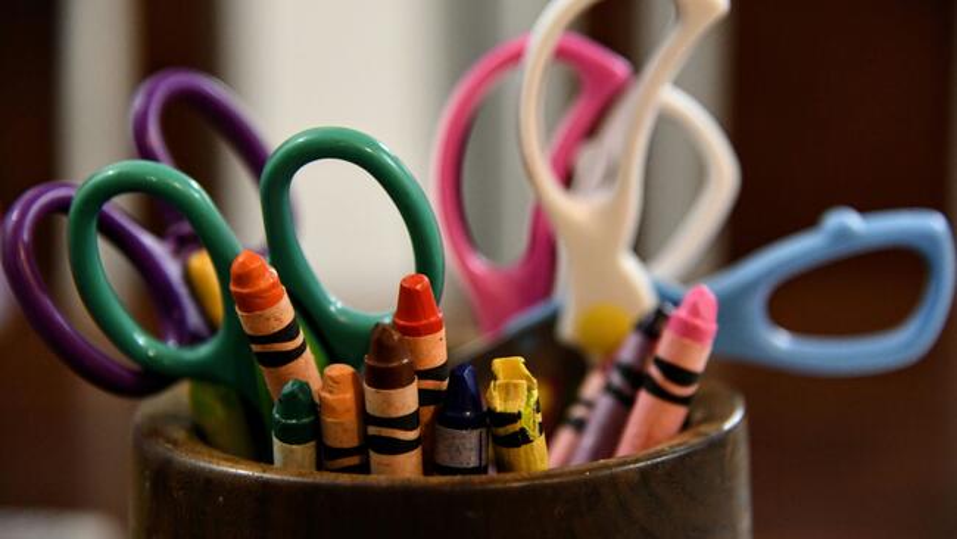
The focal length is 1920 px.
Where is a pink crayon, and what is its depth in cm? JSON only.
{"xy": [672, 373], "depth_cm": 33.5}
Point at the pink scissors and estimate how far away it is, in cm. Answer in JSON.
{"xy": [566, 156], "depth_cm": 42.1}
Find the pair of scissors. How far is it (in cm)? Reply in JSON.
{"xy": [224, 249], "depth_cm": 32.8}
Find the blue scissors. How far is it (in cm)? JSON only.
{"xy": [807, 256], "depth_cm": 39.8}
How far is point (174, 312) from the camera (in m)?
0.357
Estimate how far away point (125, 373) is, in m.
0.345
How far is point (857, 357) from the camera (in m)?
0.410
